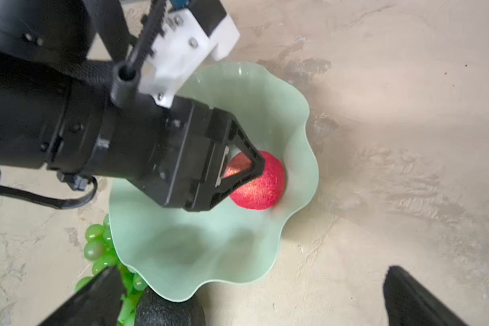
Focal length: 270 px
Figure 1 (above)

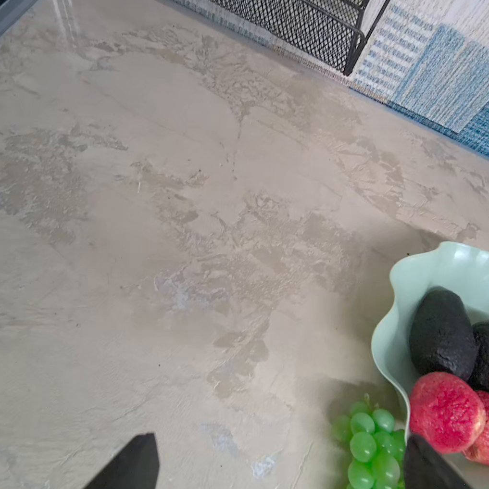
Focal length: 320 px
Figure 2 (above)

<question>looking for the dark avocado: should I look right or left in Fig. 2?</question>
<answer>right</answer>
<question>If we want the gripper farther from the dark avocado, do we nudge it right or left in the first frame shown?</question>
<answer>right</answer>
